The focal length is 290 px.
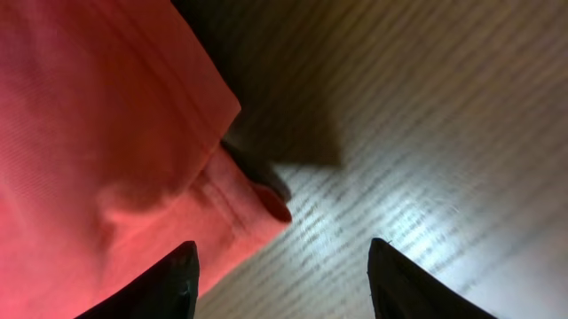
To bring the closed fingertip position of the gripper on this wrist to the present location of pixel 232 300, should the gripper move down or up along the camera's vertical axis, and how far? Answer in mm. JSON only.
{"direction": "down", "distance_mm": 32}

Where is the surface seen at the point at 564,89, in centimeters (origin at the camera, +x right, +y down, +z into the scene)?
(9.3, -2.3, 9.4)

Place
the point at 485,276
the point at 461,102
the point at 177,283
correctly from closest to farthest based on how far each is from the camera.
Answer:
the point at 177,283 < the point at 461,102 < the point at 485,276

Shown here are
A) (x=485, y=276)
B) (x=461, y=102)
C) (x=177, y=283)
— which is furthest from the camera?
(x=485, y=276)

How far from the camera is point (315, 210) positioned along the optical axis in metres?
0.116

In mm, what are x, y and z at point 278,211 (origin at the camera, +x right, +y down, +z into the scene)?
(-1, 21, 111)

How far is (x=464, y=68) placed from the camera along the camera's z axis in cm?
9.4

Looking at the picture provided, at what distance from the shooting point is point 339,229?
118 mm

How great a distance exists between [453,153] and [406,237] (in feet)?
0.125

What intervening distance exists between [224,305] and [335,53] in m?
0.121

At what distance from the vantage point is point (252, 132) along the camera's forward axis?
107 mm

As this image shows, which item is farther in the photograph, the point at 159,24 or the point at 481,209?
the point at 481,209

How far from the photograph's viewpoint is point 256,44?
97mm

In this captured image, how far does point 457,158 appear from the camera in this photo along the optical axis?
104 millimetres

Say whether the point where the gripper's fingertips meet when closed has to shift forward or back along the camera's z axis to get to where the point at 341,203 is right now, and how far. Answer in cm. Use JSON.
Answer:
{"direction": "forward", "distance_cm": 1.9}

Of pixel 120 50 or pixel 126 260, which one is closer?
pixel 120 50

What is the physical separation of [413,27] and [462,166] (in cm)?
5.3

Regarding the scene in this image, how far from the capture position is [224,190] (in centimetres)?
10.7

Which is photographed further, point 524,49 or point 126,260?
point 126,260

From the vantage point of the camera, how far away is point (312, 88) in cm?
10.0

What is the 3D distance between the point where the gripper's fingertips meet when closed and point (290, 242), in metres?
0.027

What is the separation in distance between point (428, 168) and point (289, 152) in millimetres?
52

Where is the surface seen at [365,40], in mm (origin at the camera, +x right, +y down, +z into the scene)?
(27, -39, 94)

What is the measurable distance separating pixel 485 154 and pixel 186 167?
0.107 meters

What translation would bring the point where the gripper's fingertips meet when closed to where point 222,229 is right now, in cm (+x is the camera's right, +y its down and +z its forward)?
(-2.3, -0.7, 1.6)

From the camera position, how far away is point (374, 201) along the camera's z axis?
112mm

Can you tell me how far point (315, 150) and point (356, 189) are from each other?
0.074 ft
